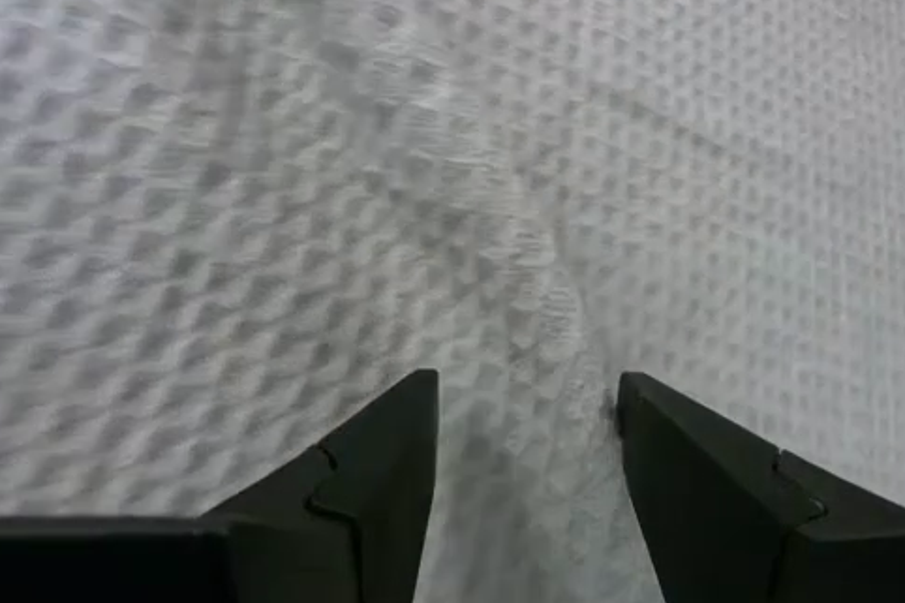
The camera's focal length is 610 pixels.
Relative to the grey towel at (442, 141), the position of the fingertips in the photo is lower.
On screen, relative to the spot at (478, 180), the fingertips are lower.
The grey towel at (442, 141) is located 5.6cm from the end effector's fingertips.
